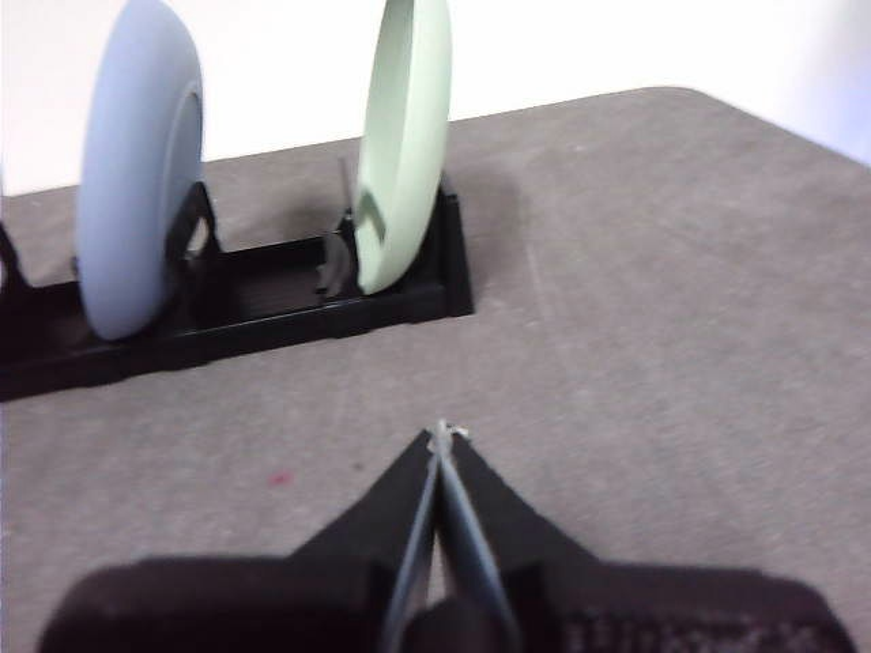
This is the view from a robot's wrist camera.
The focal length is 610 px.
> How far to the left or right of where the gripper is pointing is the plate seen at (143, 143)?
left: 141 mm
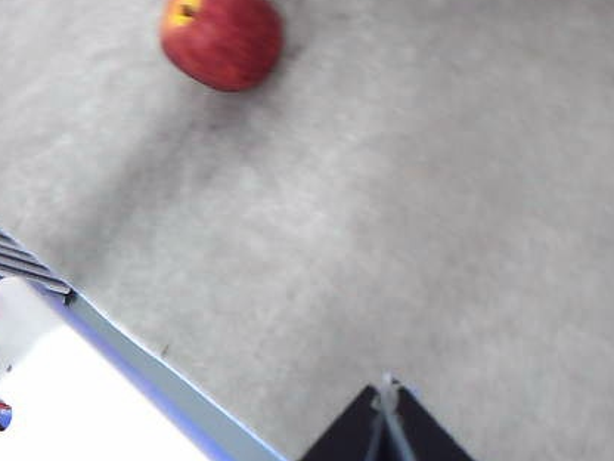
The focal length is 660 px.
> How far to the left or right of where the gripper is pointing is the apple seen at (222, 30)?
left: 104 mm
